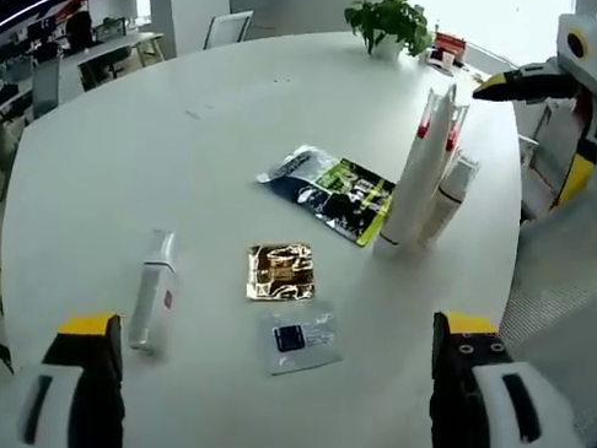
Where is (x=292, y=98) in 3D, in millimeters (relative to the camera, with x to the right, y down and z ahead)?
(-9, -266, 507)

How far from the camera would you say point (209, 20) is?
78.35 inches

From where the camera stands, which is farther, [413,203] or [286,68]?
[286,68]

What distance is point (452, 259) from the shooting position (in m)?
0.27

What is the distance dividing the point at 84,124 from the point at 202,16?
2.44 meters

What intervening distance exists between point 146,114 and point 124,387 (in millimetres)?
512

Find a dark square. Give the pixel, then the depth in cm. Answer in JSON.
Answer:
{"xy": [299, 339], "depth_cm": 20.6}

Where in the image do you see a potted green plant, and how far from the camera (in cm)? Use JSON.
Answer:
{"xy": [388, 21], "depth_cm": 70.2}

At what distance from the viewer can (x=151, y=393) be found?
6.14 inches

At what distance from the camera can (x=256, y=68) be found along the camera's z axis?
25.89 inches

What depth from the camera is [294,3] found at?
2096 millimetres

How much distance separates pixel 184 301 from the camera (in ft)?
0.71

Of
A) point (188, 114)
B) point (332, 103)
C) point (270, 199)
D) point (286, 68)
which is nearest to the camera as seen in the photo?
point (270, 199)

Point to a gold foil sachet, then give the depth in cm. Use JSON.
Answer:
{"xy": [280, 270], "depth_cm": 24.7}

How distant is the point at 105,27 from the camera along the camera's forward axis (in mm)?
1821

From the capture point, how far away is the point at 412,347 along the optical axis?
202 millimetres

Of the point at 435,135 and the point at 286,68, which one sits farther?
the point at 286,68

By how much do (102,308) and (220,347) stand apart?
0.425 feet

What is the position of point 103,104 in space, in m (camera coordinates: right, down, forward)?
(-0.529, -0.314, 0.502)

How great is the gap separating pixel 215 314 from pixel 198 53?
101.4 cm

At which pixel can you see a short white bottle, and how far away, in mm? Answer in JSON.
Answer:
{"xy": [448, 195], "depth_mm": 210}

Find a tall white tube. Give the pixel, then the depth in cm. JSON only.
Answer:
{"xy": [420, 172], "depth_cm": 17.1}
